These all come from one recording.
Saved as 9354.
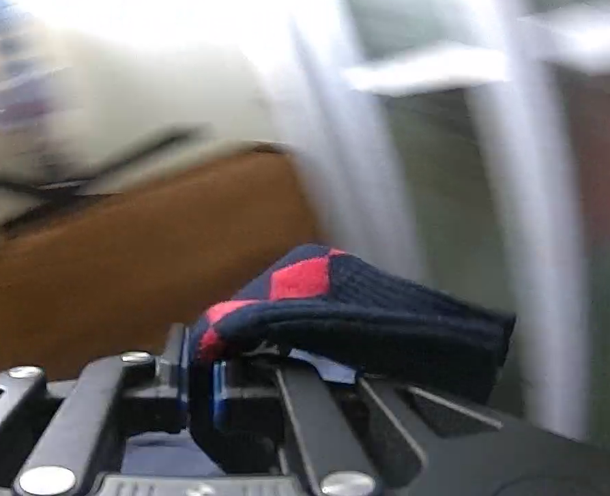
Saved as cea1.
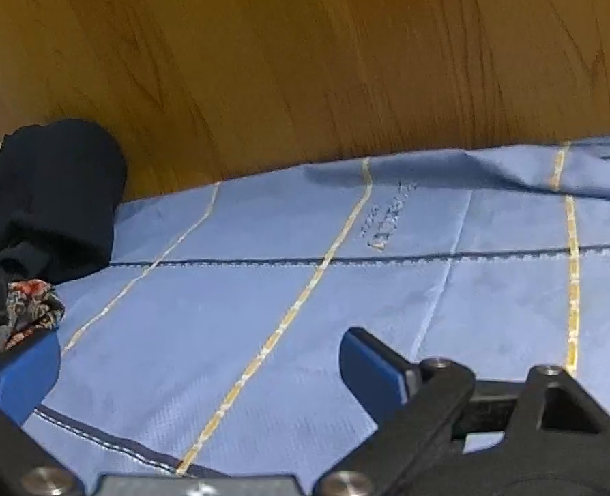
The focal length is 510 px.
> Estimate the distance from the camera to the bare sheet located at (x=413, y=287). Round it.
0.30 m
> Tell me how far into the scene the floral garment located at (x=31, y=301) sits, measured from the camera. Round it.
0.33 m
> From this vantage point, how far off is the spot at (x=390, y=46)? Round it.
0.39 m
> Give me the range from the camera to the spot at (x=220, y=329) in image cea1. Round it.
0.31 m
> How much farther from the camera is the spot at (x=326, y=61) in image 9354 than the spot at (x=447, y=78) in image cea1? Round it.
0.07 m
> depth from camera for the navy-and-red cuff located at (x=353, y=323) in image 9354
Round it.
0.09 m
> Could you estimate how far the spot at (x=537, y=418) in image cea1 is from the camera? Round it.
0.08 m
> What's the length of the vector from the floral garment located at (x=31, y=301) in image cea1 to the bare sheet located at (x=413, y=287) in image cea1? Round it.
0.27 m
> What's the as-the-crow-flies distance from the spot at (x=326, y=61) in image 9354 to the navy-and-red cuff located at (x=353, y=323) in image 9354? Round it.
0.41 m
